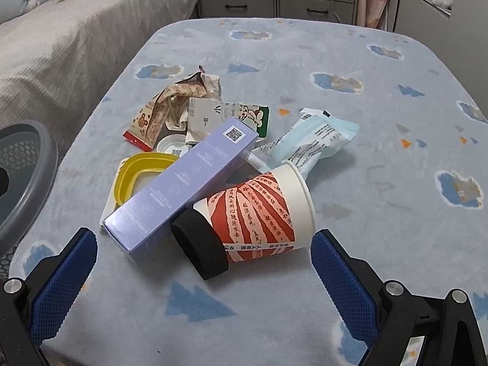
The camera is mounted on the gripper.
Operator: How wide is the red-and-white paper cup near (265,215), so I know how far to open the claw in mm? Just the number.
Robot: 68
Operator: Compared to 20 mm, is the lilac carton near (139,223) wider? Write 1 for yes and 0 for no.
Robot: 1
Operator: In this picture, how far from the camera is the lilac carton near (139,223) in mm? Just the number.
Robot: 179
